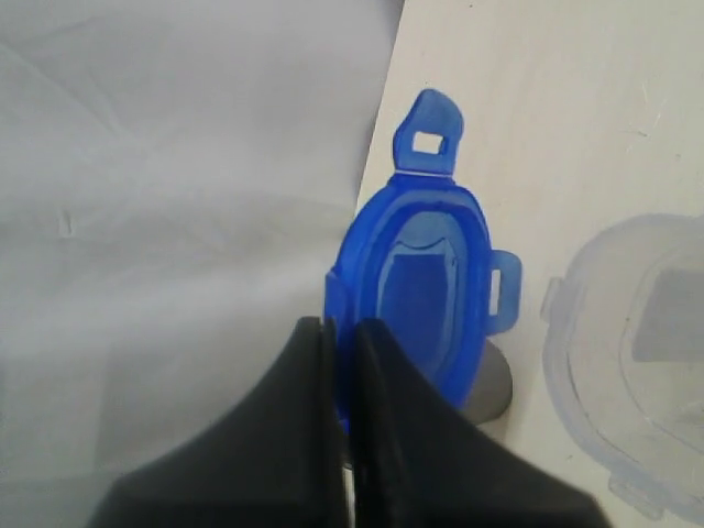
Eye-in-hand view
which nearer the grey steel cup at (492, 386) vs the spot at (523, 473)	The spot at (523, 473).
measured distance the grey steel cup at (492, 386) to the spot at (563, 34)	0.242m.
the spot at (81, 77) or the spot at (204, 332) in front	The spot at (81, 77).
the spot at (308, 30) compared to the spot at (563, 34), nearer	The spot at (563, 34).
the spot at (240, 308) observed depth	0.528m.
depth reading for the spot at (224, 265)	0.506m.
